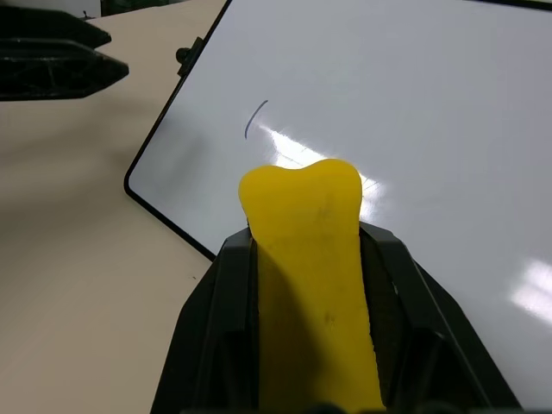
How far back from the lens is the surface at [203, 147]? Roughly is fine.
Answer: ~23 centimetres
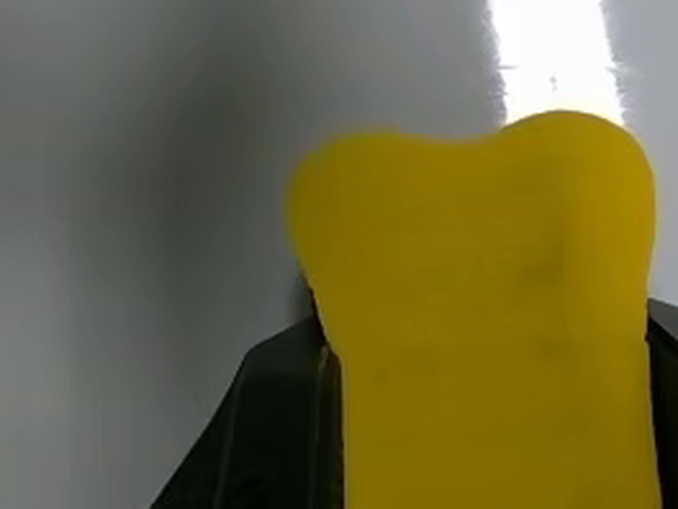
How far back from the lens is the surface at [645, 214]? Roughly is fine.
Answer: ~9 centimetres
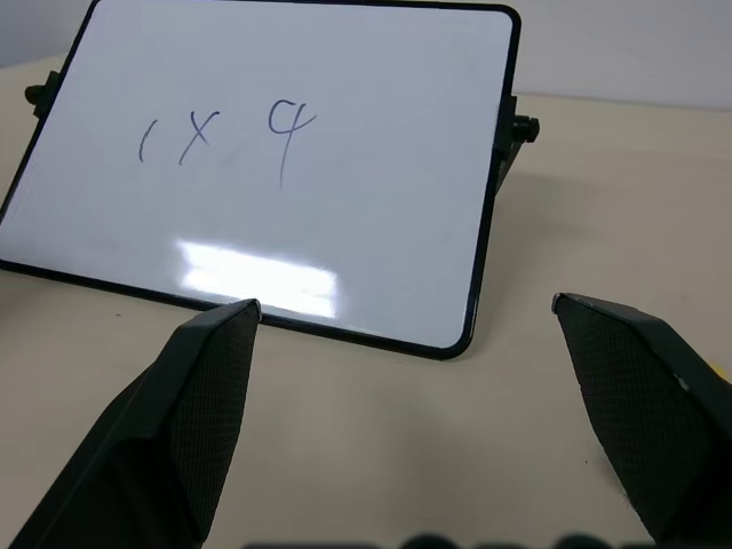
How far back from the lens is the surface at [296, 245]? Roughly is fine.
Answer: ~23 centimetres
